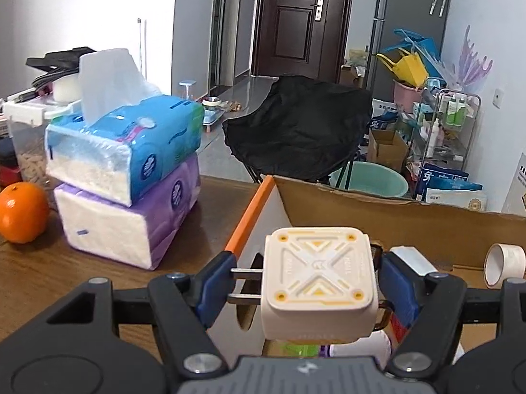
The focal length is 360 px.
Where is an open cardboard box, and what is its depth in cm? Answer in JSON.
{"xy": [407, 220], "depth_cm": 32.5}
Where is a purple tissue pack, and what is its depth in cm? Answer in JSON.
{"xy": [129, 220], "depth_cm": 26.6}
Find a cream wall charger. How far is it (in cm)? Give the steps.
Pixel: (321, 283)
Edges: (261, 286), (377, 284)
Size in the image = sqrt((377 - 261)^2 + (286 - 284)^2) = 116 px
Real size ≈ 4.1 cm
Depth = focal length * real size / size in the image = 360 * 4.1 / 116 = 12.7 cm
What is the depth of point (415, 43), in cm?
226.6
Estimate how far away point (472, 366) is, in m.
0.055
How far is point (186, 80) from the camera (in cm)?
277.7
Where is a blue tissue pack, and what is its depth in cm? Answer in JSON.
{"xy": [129, 146], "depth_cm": 24.6}
